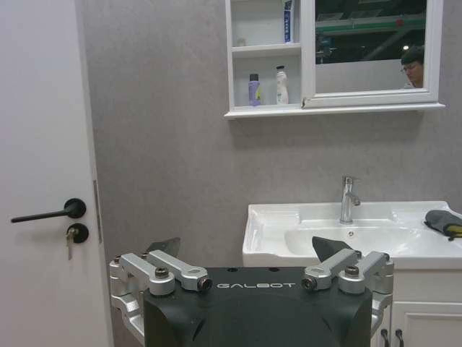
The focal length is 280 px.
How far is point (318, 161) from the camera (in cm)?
115.5
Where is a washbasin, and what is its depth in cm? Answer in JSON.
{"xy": [279, 230], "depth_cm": 105.2}
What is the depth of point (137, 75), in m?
1.184
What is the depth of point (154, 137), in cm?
121.0
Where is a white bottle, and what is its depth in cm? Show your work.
Location: (281, 77)
Edges: (282, 66), (282, 104)
Apparent span = 104 − 66 = 38 px
Actual span ≈ 14.3 cm
Depth = focal length × actual span ÷ apparent span = 280 × 14.3 ÷ 38 = 105.4 cm
